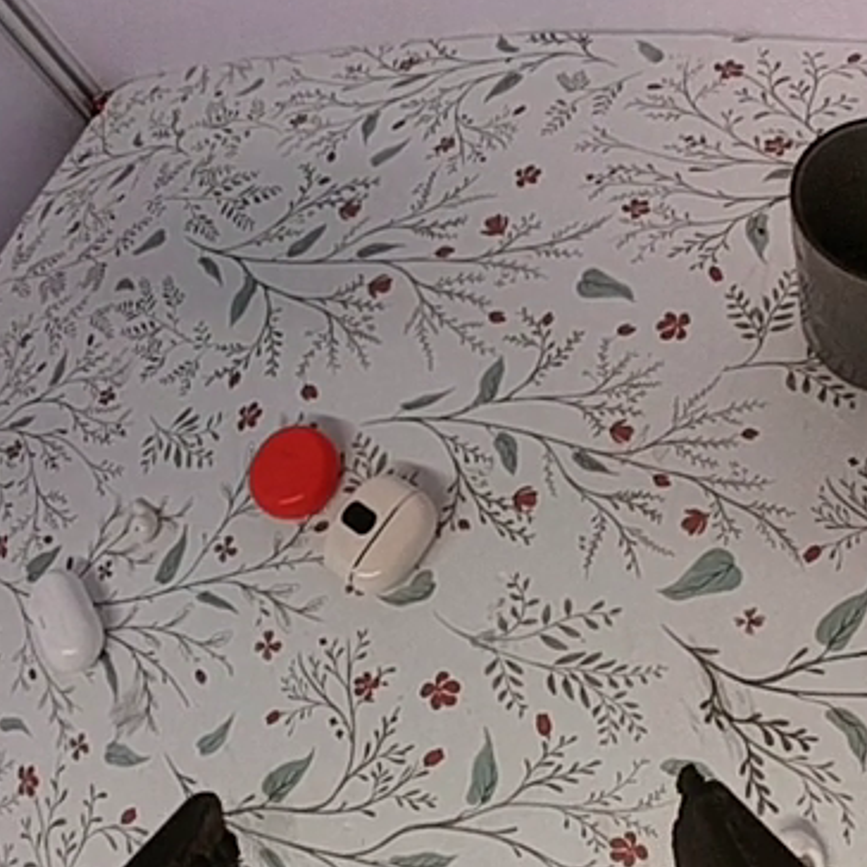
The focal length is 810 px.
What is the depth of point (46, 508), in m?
0.48
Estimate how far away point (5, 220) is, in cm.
74.1
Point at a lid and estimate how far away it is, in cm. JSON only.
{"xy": [294, 468], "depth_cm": 39.7}
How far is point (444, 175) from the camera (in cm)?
49.0
